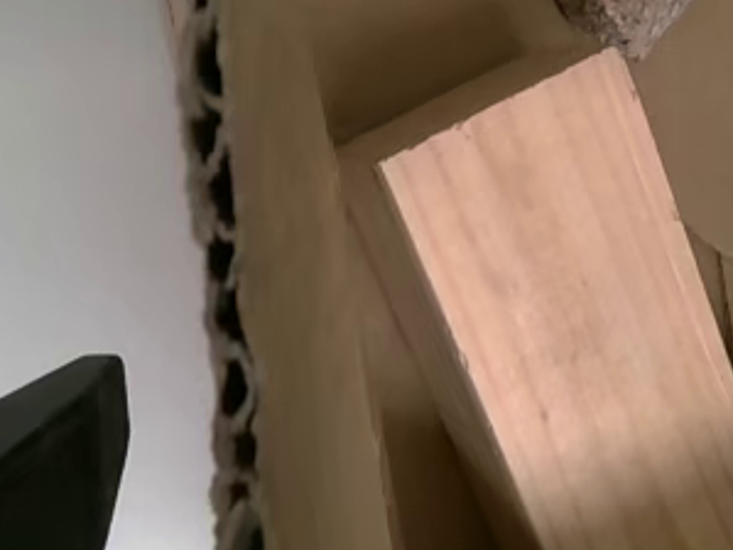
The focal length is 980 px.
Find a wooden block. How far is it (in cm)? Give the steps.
Location: (513, 207)
Opposite edges: (439, 405), (702, 286)
Apparent size = √((702 − 439)² + (405 − 286)²) = 289 px
Physical size ≈ 6.3 cm
Distance = focal length × physical size ÷ apparent size = 980 × 6.3 ÷ 289 = 21.4 cm
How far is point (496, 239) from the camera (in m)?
0.195
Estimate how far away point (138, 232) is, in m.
0.217
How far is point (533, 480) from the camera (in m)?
0.204
